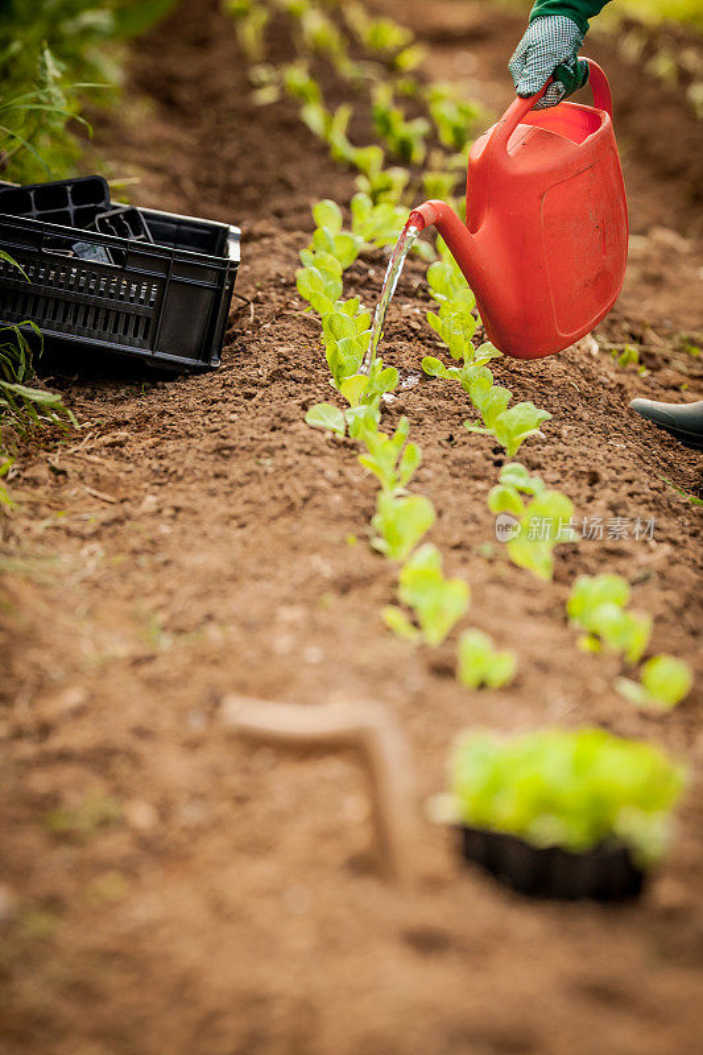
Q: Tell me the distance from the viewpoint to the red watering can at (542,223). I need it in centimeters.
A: 174.3 centimeters.
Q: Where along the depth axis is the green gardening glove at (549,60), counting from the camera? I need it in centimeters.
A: 166.8 centimeters.
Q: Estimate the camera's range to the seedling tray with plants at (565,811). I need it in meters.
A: 1.114 meters.
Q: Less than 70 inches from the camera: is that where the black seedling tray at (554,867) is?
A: Yes.
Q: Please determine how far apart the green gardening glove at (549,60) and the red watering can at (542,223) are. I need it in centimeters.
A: 19.2 centimeters.
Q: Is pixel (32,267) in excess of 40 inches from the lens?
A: Yes.
